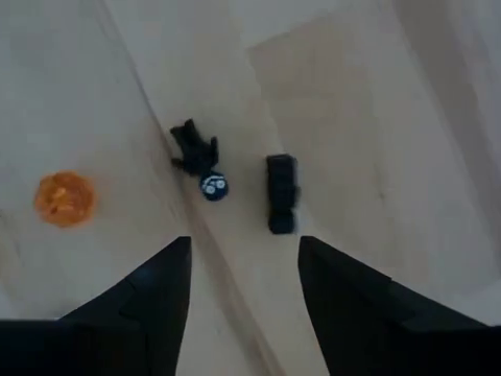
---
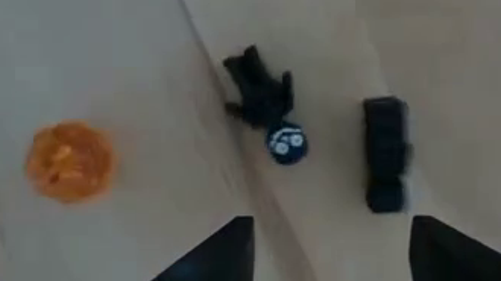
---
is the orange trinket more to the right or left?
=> left
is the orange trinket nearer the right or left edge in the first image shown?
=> left
